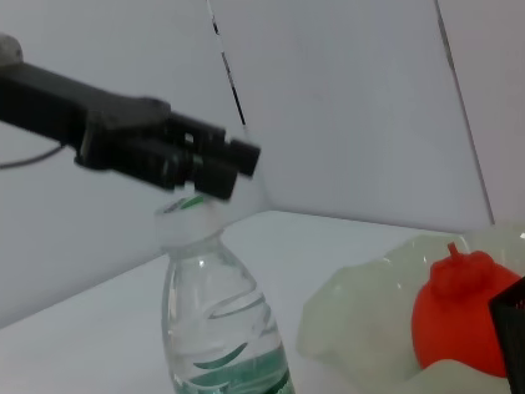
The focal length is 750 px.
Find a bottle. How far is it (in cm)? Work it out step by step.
Location: (225, 353)
Edges: (162, 323), (263, 298)
Apparent size = √((263 − 162)² + (323 − 298)²) = 104 px
Real size ≈ 5.3 cm
Distance = focal length × real size ÷ apparent size = 750 × 5.3 ÷ 104 = 38.2 cm
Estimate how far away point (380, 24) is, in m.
0.759
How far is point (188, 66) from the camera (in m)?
1.008
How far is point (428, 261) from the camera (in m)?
0.574
